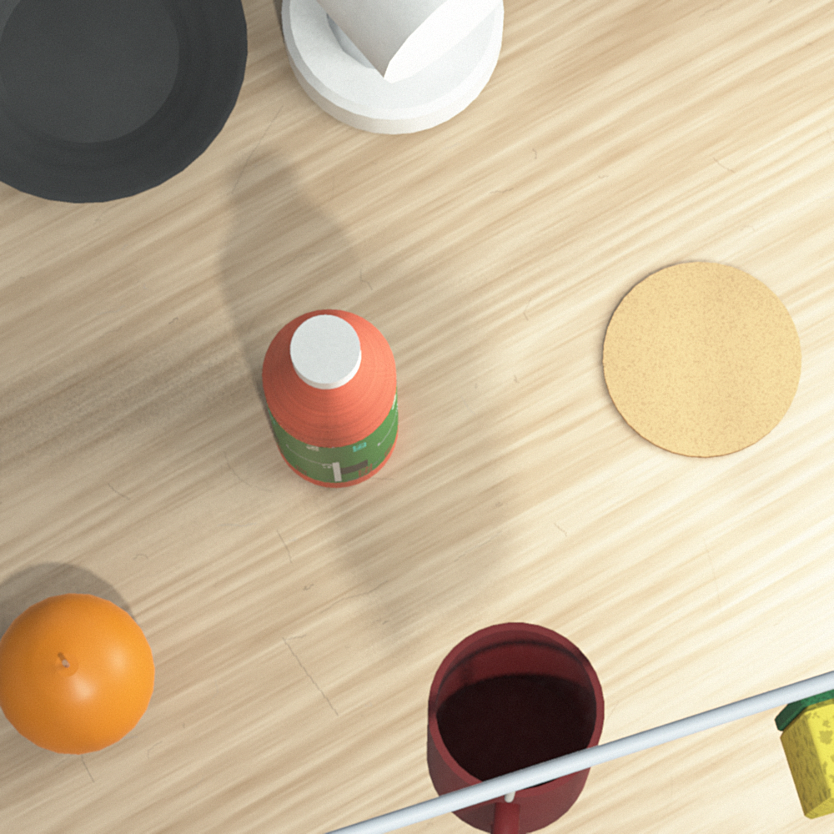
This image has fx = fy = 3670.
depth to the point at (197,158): 1.76 m.
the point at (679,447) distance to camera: 1.75 m.
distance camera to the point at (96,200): 1.75 m.
